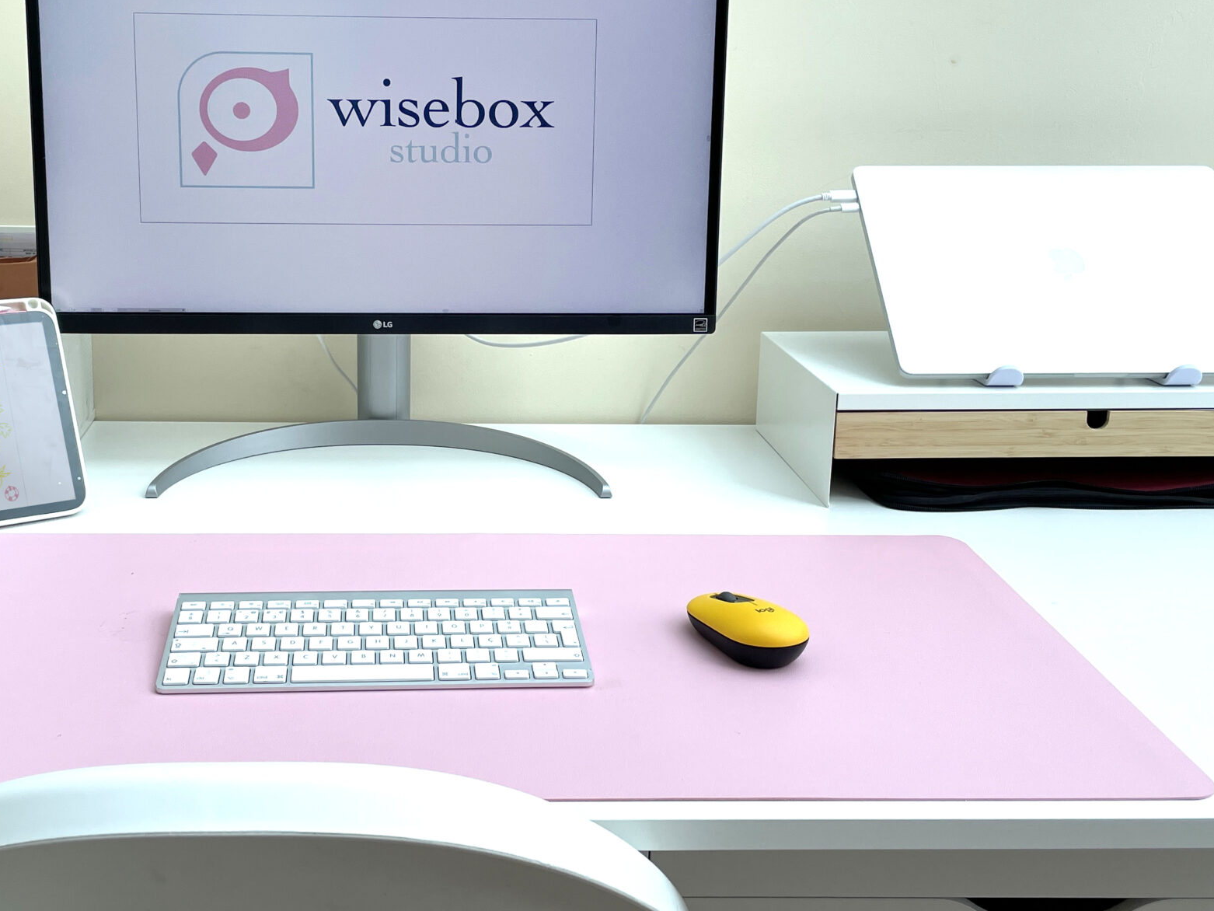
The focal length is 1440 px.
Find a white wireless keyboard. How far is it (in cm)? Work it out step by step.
Position in the image: (372, 640)
Edge pixels: (169, 644), (583, 637)
Apparent span = √((583 - 169)² + (644 - 637)²) = 414 px
Physical span ≈ 27.2 cm
Depth = focal length · physical span / apparent span = 1440 · 27.2 / 414 = 94.6 cm
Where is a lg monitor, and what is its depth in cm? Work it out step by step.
Position in the image: (376, 129)
Edge pixels: (36, 116), (716, 134)
Apparent span = √((716 - 36)² + (134 - 116)²) = 680 px
Physical span ≈ 59.3 cm
Depth = focal length · physical span / apparent span = 1440 · 59.3 / 680 = 125.6 cm
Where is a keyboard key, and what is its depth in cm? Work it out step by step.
Position in the image: (366, 672)
Edge pixels: (291, 672), (432, 672)
Apparent span = 432 - 291 = 141 px
Physical span ≈ 9.0 cm
Depth = focal length · physical span / apparent span = 1440 · 9.0 / 141 = 91.9 cm
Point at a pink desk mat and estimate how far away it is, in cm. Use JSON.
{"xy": [653, 713], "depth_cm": 88.3}
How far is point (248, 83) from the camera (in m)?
1.244
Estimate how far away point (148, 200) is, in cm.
125.7
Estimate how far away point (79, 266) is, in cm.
126.3
